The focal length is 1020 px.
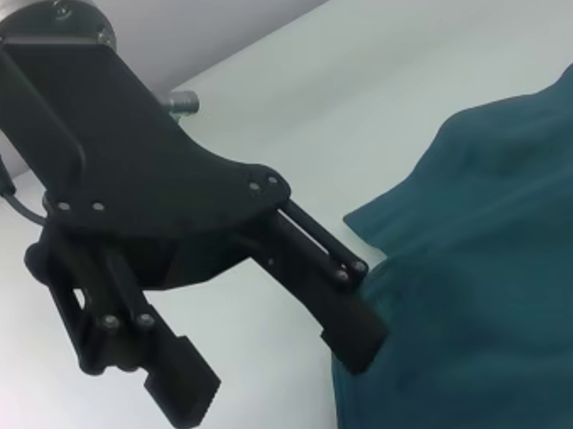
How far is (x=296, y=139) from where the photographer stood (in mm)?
617

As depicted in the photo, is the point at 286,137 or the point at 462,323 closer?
the point at 462,323

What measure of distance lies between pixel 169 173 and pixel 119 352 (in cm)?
6.1

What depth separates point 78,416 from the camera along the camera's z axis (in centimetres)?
48.2

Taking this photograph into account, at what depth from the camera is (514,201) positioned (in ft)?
1.527

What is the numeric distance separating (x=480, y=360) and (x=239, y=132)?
0.309 meters

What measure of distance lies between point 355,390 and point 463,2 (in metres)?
0.347

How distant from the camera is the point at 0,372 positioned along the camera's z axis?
545 millimetres

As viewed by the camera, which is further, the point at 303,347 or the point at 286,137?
the point at 286,137

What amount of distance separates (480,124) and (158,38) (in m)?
0.319

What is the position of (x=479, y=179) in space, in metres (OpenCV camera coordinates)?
(0.093, -0.017, 0.493)

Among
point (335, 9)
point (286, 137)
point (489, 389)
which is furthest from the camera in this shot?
point (335, 9)

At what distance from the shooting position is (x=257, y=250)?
1.094ft

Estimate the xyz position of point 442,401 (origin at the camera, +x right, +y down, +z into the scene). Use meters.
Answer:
(0.059, 0.071, 0.382)

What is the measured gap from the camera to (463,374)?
1.274 feet

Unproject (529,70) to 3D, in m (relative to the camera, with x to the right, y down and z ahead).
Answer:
(0.133, -0.079, 0.559)

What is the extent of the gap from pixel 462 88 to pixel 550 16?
0.075 m

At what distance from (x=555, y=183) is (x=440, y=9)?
0.248 meters

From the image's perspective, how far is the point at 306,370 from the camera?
43.4 centimetres

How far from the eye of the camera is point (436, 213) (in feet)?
1.596

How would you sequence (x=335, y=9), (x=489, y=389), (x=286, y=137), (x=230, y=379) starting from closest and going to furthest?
(x=489, y=389)
(x=230, y=379)
(x=286, y=137)
(x=335, y=9)

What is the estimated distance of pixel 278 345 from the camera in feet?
1.499
